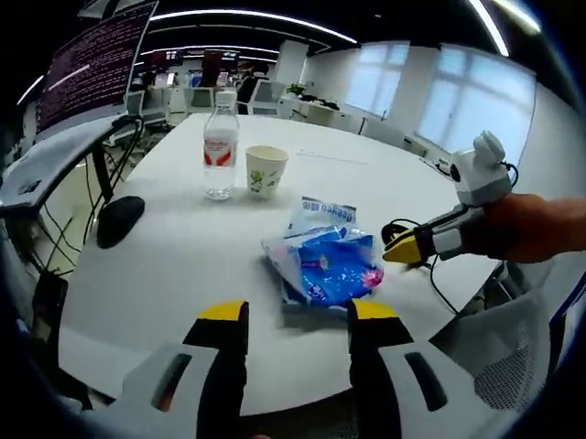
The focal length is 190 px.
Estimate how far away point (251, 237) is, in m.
0.261
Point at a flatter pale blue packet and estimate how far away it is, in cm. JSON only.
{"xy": [320, 215], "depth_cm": 31.7}
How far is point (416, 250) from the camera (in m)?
0.186
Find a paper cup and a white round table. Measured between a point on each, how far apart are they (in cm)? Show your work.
Paper cup: pixel (265, 171), depth: about 29.9 cm
White round table: pixel (165, 265), depth: about 18.6 cm
Difference across the image: about 16.9 cm
Depth difference = 29.9 - 18.6 = 11.3 cm
Total distance = sqrt(difference across the image^2 + depth difference^2) = sqrt(16.9^2 + 11.3^2) = 20.3 cm
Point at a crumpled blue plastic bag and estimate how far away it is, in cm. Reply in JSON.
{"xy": [325, 265], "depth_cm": 20.9}
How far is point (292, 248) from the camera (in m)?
0.208
